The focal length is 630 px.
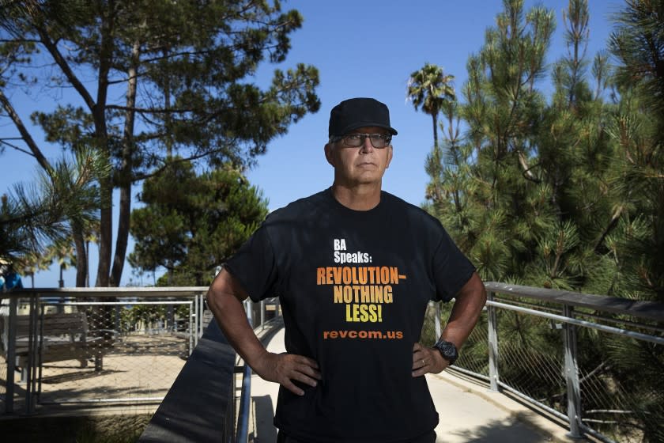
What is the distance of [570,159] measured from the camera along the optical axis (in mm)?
8742

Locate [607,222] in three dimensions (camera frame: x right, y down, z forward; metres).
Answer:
(3.82, 0.02, 8.66)

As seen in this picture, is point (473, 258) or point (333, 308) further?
point (473, 258)

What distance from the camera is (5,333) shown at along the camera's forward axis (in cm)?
736

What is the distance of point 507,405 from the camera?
476cm

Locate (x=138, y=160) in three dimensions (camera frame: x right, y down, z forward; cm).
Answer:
(-437, -137, 1413)

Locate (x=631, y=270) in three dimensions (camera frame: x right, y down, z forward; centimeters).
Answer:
(227, 37, 473)

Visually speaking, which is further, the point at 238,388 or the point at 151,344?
the point at 151,344

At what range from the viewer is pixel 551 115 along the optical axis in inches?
343

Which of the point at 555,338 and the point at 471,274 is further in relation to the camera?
the point at 555,338

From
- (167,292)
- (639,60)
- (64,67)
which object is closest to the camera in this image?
(639,60)

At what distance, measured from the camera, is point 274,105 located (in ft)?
48.0

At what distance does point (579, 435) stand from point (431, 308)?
501 centimetres

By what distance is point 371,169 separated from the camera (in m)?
1.76

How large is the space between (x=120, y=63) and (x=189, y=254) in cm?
1034

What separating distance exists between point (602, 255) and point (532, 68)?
2691mm

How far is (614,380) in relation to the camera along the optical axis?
7.63m

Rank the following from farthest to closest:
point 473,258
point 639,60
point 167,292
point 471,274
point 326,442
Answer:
1. point 473,258
2. point 167,292
3. point 639,60
4. point 471,274
5. point 326,442

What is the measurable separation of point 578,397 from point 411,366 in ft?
8.94

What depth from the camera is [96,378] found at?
855cm

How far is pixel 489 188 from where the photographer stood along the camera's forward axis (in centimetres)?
916

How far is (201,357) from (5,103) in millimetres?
13525

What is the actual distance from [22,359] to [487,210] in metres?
6.44
